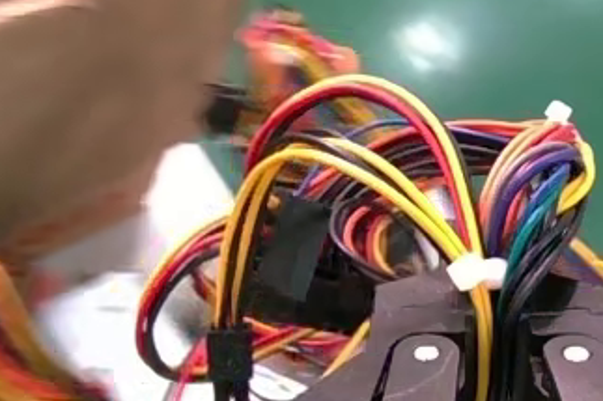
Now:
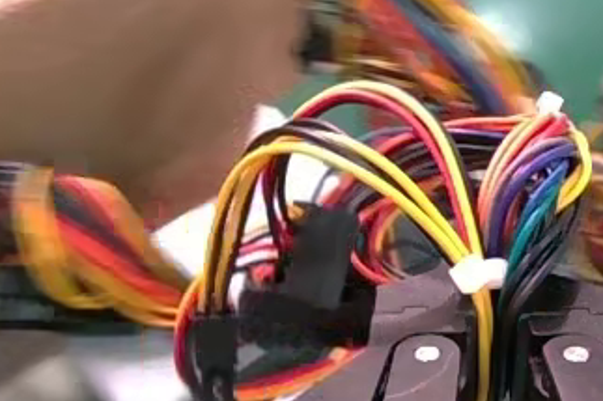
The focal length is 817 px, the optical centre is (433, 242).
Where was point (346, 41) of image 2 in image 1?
[252, 114]
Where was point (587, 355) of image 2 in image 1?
on the gripper
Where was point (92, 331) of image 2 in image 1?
out of view
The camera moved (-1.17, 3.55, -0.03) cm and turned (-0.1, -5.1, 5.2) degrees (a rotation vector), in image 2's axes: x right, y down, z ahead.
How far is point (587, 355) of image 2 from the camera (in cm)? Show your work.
Same point in image 1: it moves with the camera, so can't triangulate
Depth ≈ 11.6 cm
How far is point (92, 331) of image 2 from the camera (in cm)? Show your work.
Same point in image 1: out of view, so can't triangulate
Depth ≈ 26.9 cm
